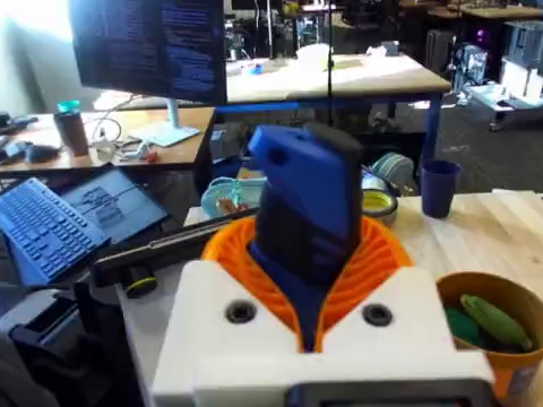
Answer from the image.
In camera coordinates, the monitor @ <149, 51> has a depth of 153 centimeters.
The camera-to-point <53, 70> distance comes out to 327 centimeters.
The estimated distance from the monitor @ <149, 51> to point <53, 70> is 218 centimeters.
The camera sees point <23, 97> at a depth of 319 centimeters.
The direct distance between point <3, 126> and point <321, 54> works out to 182 centimeters.
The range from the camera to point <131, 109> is 211 centimeters.
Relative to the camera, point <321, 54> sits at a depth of 268 centimeters.
